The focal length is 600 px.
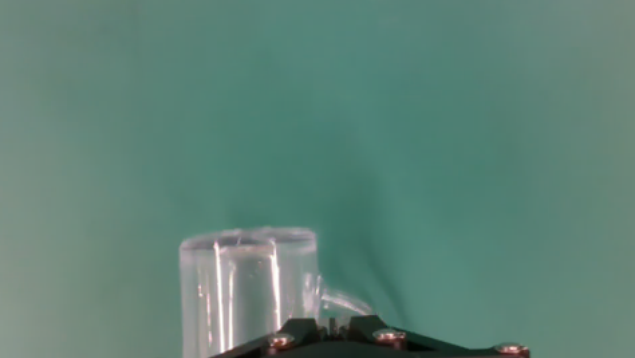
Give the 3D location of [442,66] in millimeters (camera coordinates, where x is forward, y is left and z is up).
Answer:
(372, -78, 70)

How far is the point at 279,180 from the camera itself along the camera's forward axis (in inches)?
14.66

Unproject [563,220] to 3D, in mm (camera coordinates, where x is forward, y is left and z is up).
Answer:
(370, -152, -26)

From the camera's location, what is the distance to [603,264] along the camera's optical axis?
36.9cm

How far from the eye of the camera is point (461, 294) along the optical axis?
37.0cm

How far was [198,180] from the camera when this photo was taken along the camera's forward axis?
1.224ft

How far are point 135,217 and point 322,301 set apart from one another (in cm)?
12.4

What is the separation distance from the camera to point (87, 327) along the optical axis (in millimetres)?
373

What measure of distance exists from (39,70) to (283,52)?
0.148m

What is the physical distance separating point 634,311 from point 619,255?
1.40 inches

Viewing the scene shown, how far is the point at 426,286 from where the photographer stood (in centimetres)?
37.1

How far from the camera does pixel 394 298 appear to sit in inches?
14.60

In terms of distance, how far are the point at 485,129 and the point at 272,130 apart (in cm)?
13.2

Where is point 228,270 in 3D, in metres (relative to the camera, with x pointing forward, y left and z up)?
(0.353, 0.051, -0.053)

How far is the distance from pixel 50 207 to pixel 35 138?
4.2cm

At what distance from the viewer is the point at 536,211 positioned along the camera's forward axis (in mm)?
370

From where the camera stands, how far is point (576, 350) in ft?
1.209

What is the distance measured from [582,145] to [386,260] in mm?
141
